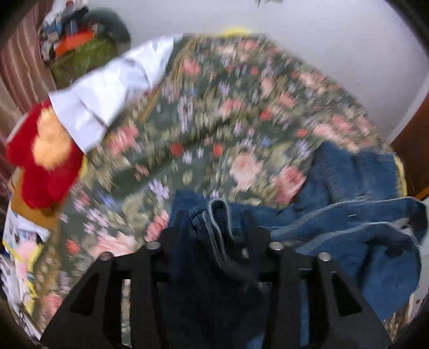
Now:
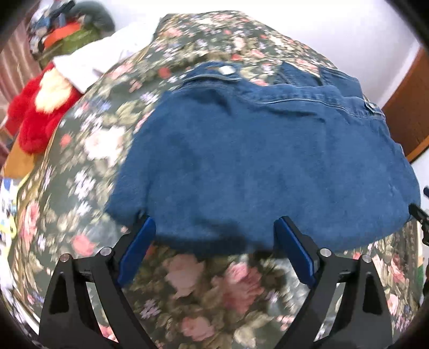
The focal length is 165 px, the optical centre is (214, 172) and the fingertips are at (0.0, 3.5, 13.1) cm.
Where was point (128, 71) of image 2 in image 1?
[132, 144]
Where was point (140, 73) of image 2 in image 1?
[146, 154]
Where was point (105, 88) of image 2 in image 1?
[105, 173]
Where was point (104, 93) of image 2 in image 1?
[104, 180]
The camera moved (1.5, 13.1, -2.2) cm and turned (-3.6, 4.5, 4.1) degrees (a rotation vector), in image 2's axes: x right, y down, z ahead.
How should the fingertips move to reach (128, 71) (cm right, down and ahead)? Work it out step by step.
In image 1: (132, 144)
Lens distortion: too large to triangulate
Estimated depth: about 21.1 cm
Right of the camera: about -14.6 cm
Down from the camera: about -17.0 cm
From the fingertips = (right, down, depth) - fingertips = (-14.6, -17.0, 21.1) - (0.0, 3.5, 13.1) = (-14.6, -20.5, 8.0) cm
Would closing now pinch that exact spot? no
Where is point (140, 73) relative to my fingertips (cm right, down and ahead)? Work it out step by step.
In image 1: (146, 154)
Lens distortion: too large to triangulate
Estimated depth: about 21.1 cm
Right of the camera: about -12.0 cm
Down from the camera: about -15.9 cm
From the fingertips = (right, down, depth) - fingertips = (-12.0, -15.9, 21.1) - (0.0, 3.5, 13.1) = (-12.0, -19.4, 8.0) cm
Would closing now pinch that exact spot? no
